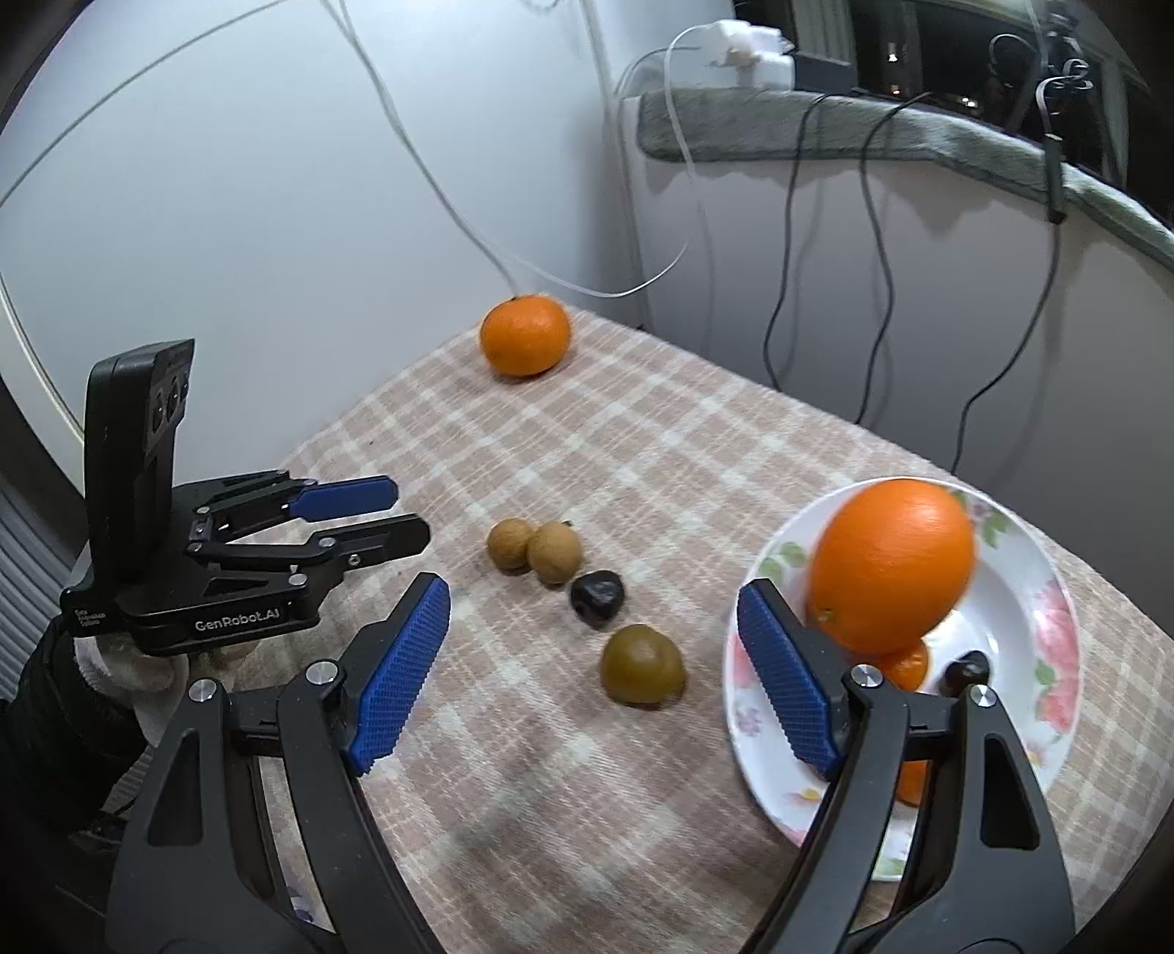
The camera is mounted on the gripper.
A tally swapped the sizes of the two items. Which item, the dark fruit near (596, 594) or the orange near (523, 332), did it record as the small one?
Answer:
the orange
If pixels are streamed from the bottom row upward, does the dark fruit near (596, 594) arrive after the orange near (523, 332)?
Answer:
no
Which would need the smaller protective sleeve, the dark fruit near (596, 594) or the orange near (523, 332)?
Answer:
the dark fruit
In 'the orange near (523, 332) is ___ the camera than the dark fruit near (596, 594)', which phrase, closer to or farther from, would make the sentence wrong?
Answer:
closer to
